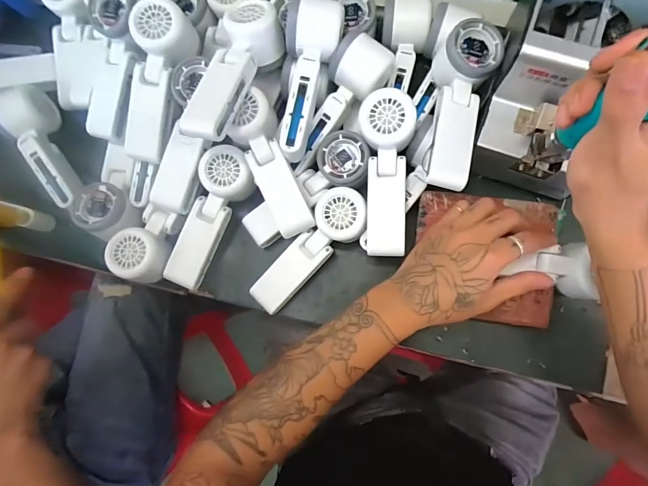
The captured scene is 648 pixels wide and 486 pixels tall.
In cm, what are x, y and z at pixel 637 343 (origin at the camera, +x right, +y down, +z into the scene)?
(25.0, 8.0, 28.5)

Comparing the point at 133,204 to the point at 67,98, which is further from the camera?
the point at 67,98

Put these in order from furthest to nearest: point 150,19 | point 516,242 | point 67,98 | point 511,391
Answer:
point 511,391 > point 67,98 > point 150,19 > point 516,242

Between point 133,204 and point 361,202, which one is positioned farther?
point 133,204

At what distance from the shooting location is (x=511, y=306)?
14.78 inches

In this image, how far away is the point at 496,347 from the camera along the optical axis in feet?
1.34

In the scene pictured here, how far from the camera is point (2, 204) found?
0.43 meters

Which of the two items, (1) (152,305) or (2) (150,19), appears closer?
(2) (150,19)

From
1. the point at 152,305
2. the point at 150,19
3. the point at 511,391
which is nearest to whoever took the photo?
the point at 150,19

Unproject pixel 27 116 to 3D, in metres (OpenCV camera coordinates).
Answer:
(-0.369, -0.158, 0.485)

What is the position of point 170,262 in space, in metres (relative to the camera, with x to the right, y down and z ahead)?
(-0.175, 0.022, 0.438)

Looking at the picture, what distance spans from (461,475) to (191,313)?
48.3 centimetres

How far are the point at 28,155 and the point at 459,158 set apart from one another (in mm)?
502

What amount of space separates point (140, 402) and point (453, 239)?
20.04 inches

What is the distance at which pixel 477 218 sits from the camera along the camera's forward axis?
34.3cm

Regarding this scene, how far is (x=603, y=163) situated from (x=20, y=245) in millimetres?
573

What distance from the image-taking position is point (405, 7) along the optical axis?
0.41m

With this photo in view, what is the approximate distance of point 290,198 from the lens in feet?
1.33

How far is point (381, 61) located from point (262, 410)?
366mm

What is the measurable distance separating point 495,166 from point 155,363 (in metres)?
0.56

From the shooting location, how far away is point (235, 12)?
1.298ft

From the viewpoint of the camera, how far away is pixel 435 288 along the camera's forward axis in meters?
0.33

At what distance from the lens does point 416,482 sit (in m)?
0.48
